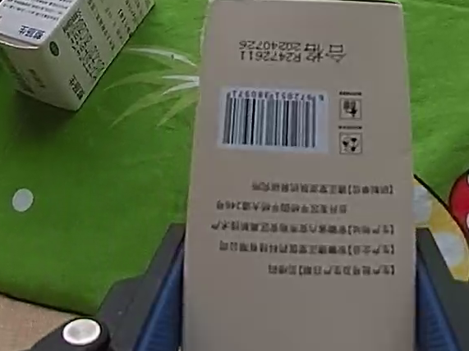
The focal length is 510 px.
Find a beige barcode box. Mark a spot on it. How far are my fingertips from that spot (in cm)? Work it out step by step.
Where the fingertips would meet: pixel (305, 243), depth ≈ 12.9 cm
Beige barcode box: pixel (301, 186), depth ≈ 10.3 cm
Forward = object depth − fingertip depth = 10.3 − 12.9 = -2.6 cm
Right of the fingertips ≈ -0.1 cm
Down from the fingertips ≈ -2.0 cm
Total distance = √(forward² + right² + down²) = √((-2.6)² + (-0.1)² + (-2.0)²) = 3.3 cm
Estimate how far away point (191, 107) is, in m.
0.20
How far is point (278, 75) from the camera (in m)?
0.11
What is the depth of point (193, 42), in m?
0.22
